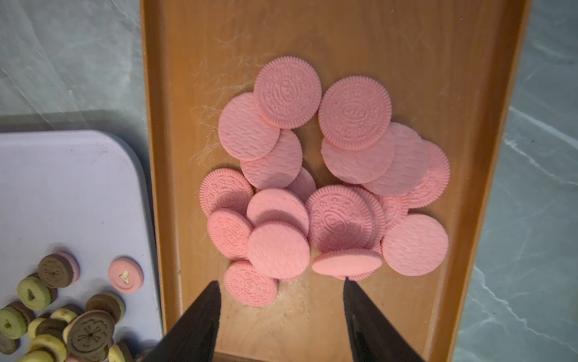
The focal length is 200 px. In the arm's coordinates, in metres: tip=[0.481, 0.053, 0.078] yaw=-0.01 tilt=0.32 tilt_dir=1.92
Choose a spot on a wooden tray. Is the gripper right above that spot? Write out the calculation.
Wooden tray: at (440, 50)
Going straight down, the gripper lands at: (291, 245)
Gap right in the image ≈ 0.089 m
Gap up in the image ≈ 0.116 m
Image right, in the arm's axes = (cos(yaw), sin(yaw)) = (cos(-0.01), sin(-0.01)) = (1.000, -0.010)
Image up, in the arm's axes = (-sin(yaw), cos(yaw)) = (0.010, 1.000)
Move = gap right × image right + gap up × image up = 0.089 × (1.000, -0.010) + 0.116 × (0.010, 1.000) = (0.090, 0.115) m
Target = tip + move = (0.481, 0.053) + (0.090, 0.115) = (0.571, 0.168) m
Distance to move = √(0.090² + 0.115²) = 0.146 m
Lined up (within 0.02 m)? 0.146 ≥ 0.02, so no
